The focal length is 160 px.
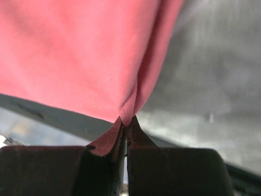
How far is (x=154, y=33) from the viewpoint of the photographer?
0.086m

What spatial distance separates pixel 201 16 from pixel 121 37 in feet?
0.139

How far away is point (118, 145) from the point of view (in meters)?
0.079

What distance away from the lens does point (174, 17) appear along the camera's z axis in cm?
7.9

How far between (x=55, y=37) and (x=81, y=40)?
21 mm

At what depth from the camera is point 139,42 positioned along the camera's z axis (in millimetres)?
89

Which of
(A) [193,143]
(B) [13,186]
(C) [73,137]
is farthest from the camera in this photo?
(C) [73,137]

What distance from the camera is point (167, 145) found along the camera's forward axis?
0.208 m

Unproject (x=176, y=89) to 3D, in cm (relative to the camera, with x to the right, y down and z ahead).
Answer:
(3.5, -0.6, 12.2)

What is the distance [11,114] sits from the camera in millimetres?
322

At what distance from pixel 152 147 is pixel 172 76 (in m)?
0.087

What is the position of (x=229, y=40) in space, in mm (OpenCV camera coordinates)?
(51, -29, 81)

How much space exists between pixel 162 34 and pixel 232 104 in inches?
2.95

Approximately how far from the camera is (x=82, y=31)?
0.317 ft

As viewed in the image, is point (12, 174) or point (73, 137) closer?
point (12, 174)

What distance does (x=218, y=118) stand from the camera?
133 mm

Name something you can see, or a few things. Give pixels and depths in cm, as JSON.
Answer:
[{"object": "cloth", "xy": [81, 53], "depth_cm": 11.1}]

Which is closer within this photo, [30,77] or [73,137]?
[30,77]
